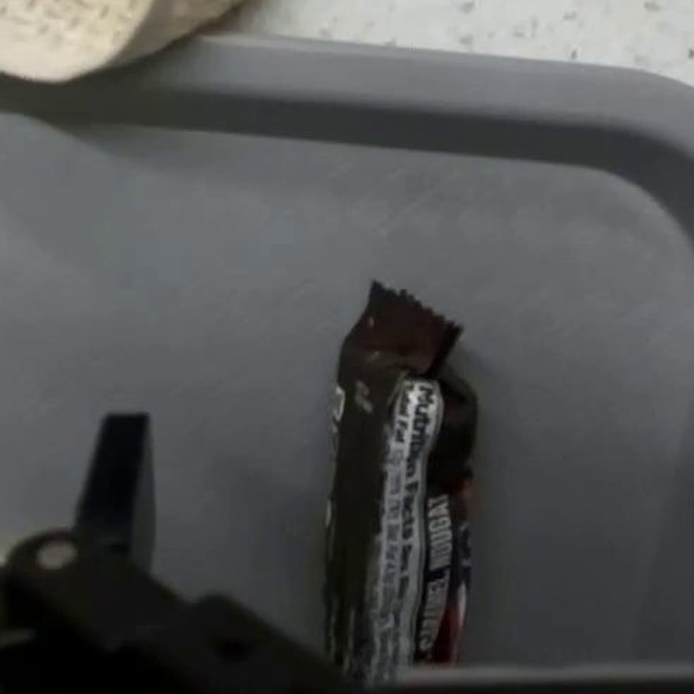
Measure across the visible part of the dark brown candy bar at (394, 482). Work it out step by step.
Real size: about 2.9 cm
Opposite edges: (331, 479), (469, 487)
Size in the image = sqrt((469 - 331)^2 + (487 - 479)^2) = 138 px
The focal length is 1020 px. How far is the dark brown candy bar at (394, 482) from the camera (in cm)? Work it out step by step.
Distance from the camera = focal length * real size / size in the image = 1020 * 2.9 / 138 = 21.4 cm
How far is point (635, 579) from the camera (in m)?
0.242
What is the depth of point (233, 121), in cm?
20.7
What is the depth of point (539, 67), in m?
0.194
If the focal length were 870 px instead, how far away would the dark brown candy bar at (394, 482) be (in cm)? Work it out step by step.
Distance from the camera = focal length * real size / size in the image = 870 * 2.9 / 138 = 18.3 cm
